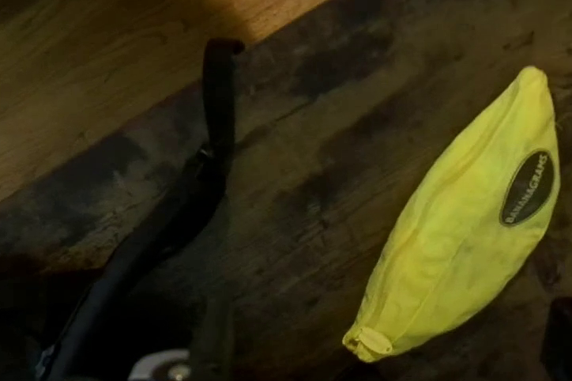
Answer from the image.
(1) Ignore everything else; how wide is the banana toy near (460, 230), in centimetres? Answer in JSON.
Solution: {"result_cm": 8.6}
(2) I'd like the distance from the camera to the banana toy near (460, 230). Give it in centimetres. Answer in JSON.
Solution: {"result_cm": 36.7}
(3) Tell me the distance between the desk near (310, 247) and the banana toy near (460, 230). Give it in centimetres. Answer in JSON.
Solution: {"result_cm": 10.8}
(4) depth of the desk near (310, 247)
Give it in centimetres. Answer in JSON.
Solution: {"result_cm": 42.2}
